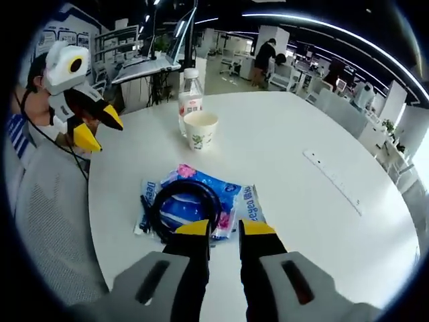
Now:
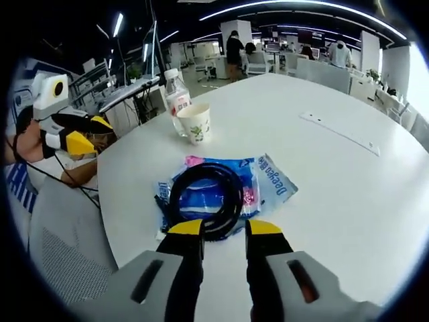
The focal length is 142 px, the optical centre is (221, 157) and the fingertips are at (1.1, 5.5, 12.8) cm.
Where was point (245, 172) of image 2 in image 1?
[228, 200]
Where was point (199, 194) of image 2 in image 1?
[181, 206]
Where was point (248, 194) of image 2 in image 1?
[223, 220]
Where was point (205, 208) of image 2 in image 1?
[183, 220]
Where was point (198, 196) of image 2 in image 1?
[180, 207]
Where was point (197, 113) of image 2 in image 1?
[203, 124]
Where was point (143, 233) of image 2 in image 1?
[122, 226]
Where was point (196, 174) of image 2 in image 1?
[183, 187]
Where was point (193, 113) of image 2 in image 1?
[199, 123]
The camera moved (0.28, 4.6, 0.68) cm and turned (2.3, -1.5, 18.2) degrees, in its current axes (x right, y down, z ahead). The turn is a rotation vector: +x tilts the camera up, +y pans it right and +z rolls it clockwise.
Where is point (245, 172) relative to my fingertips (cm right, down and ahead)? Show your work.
Match in image 1: (228, 200)
Lens distortion: too large to triangulate
Depth ~ 19.8 cm
Right of the camera ~ 3.5 cm
Down from the camera ~ 2.1 cm
From the fingertips = (right, down, depth) - fingertips = (3.5, 2.1, 19.8) - (1.1, 5.5, 12.8) = (2.4, -3.4, 7.0) cm
Would closing now pinch that exact spot? no
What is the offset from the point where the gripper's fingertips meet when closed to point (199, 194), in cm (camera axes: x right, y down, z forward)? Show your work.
Match in image 1: (181, 206)
Lens distortion: too large to triangulate
Depth ~ 19.9 cm
Right of the camera ~ -3.2 cm
Down from the camera ~ 5.5 cm
From the fingertips = (right, down, depth) - fingertips = (-3.2, 5.5, 19.9) - (1.1, 5.5, 12.8) = (-4.3, 0.0, 7.1) cm
Would closing now pinch that exact spot? no
